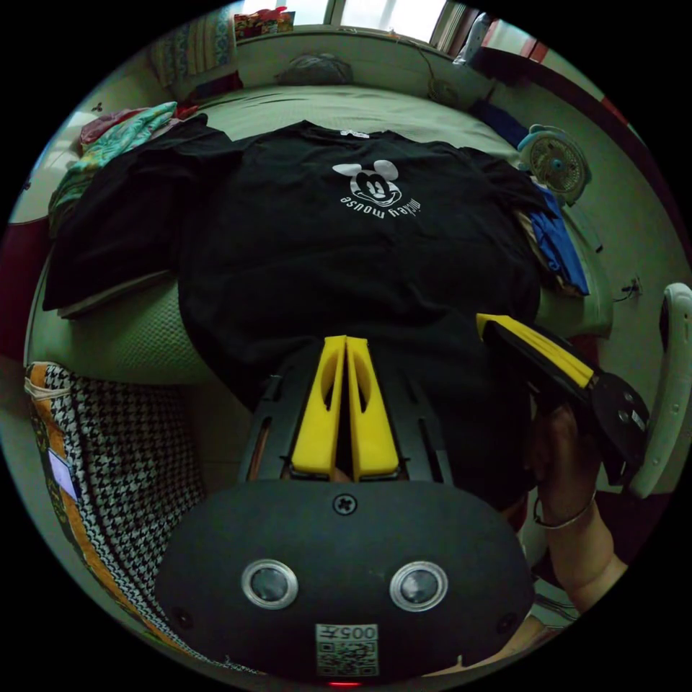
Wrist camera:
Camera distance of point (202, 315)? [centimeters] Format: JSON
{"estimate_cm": 17.3}
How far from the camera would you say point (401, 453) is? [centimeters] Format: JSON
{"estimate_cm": 6.6}
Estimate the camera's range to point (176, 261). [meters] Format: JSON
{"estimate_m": 0.168}
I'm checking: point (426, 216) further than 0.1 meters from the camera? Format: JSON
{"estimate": true}
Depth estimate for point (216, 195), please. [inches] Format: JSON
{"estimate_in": 7.3}
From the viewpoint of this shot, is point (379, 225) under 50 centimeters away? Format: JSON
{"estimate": true}
